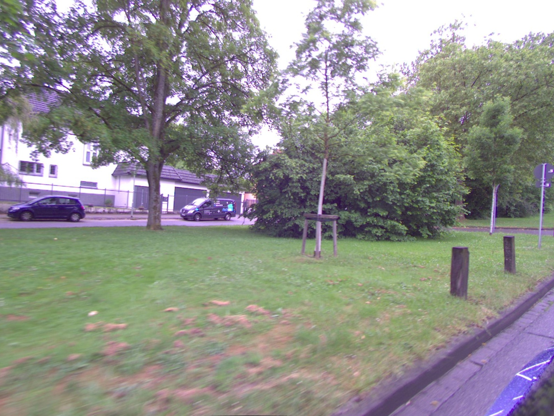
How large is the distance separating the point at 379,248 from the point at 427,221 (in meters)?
5.31

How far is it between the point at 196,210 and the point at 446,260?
21.4 meters

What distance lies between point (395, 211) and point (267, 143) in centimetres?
710

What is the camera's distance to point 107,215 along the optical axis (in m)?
25.2

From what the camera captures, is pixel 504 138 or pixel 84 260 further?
pixel 504 138

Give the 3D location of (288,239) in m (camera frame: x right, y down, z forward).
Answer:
(0.43, 1.18, 13.29)

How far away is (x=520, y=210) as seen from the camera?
39.2 meters

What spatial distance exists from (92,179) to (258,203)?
21.3 meters

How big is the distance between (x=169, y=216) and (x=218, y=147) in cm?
1227

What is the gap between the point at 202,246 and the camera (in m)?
9.48

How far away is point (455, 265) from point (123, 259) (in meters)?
7.38

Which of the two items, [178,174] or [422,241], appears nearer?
[422,241]

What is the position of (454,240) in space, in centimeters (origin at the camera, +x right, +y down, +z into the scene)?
(755, 131, 1534)

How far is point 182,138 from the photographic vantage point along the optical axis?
15.9 m

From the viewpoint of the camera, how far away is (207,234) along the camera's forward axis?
1438 cm

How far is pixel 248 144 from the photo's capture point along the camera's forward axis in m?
13.7

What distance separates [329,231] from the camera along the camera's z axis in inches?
577

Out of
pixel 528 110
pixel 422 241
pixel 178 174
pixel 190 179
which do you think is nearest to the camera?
pixel 422 241

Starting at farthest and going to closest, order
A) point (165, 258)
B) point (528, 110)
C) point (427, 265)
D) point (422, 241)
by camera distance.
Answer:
point (528, 110) → point (422, 241) → point (427, 265) → point (165, 258)

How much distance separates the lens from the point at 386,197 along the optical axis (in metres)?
14.4

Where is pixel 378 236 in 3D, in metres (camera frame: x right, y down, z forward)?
(4.47, 1.23, 15.66)

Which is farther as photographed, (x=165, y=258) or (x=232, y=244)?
(x=232, y=244)

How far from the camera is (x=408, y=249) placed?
11.7m
